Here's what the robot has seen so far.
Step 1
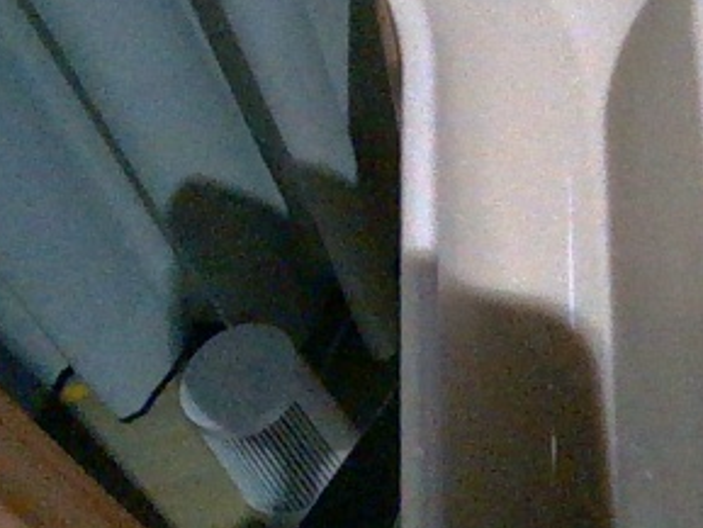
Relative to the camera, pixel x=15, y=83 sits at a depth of thirty-two inches.
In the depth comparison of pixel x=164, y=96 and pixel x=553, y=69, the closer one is pixel x=553, y=69.
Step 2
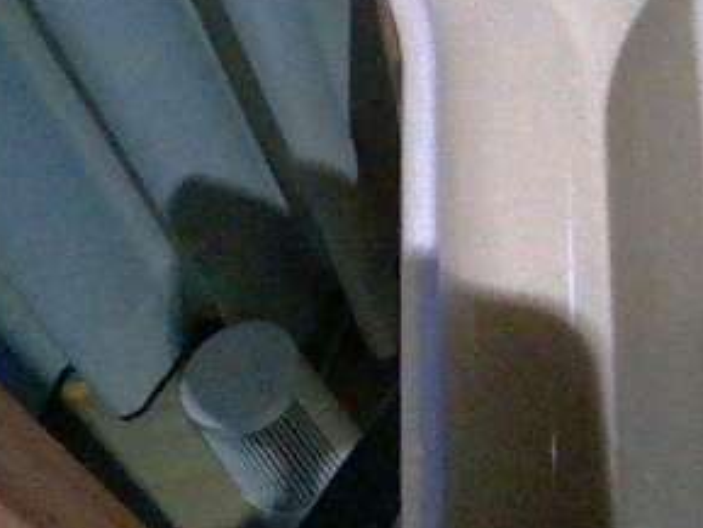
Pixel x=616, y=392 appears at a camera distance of four inches.
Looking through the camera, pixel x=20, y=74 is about thirty-two inches away.
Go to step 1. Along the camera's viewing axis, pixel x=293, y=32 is thirty inches out.
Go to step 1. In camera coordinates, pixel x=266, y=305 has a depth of thirty-eight inches.
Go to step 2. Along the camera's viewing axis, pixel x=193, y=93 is thirty-two inches out.
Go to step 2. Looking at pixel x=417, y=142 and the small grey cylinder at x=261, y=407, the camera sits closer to pixel x=417, y=142.
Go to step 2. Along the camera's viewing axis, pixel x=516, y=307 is four inches out.
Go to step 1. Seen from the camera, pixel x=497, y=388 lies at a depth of three inches.
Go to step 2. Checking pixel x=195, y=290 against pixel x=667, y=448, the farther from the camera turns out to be pixel x=195, y=290.
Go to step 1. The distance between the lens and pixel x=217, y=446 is thirty-four inches.
